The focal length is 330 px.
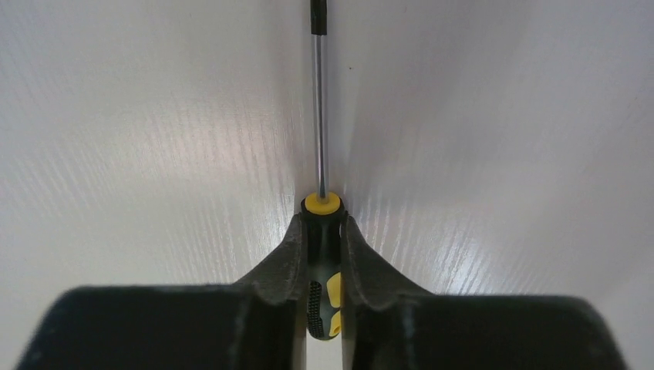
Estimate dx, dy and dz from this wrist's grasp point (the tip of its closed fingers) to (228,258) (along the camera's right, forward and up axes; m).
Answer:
(-0.049, 0.016, -0.020)

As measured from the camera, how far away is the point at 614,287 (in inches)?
7.01

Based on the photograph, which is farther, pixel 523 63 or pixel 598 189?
pixel 598 189

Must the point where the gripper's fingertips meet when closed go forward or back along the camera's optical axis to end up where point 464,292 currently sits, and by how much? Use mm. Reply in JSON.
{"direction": "forward", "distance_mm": 32}

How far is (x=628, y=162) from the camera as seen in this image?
0.431ft

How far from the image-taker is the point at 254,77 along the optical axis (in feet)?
0.37

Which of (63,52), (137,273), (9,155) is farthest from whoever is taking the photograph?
(137,273)

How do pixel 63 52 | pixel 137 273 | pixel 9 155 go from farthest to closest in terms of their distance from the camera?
1. pixel 137 273
2. pixel 9 155
3. pixel 63 52

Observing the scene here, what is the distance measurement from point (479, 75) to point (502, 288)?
0.403 ft

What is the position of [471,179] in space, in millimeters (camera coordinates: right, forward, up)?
(58, 136, 2)

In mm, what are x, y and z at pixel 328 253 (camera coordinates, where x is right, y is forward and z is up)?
(-1, 133, -27)

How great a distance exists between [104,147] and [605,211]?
8.39 inches

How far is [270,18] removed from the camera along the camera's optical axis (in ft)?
0.33

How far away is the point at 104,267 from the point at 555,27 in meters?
0.22

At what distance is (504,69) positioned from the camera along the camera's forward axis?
0.362ft

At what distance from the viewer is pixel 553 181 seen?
0.14 meters

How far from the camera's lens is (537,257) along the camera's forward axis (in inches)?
6.48

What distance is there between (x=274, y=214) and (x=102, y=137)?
2.88 inches

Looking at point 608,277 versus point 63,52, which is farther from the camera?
point 608,277

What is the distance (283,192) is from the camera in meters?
0.14

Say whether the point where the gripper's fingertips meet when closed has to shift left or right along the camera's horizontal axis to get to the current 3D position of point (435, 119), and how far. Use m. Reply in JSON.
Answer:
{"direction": "right", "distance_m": 0.040}

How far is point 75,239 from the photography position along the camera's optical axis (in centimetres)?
15.9

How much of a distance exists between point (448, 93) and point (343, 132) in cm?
3.9

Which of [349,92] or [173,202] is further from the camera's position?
[173,202]

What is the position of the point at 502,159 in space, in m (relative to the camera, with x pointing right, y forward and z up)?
(0.068, 0.131, 0.010)

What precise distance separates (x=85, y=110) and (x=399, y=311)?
13.5cm

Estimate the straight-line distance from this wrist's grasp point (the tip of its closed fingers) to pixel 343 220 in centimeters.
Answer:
1.9
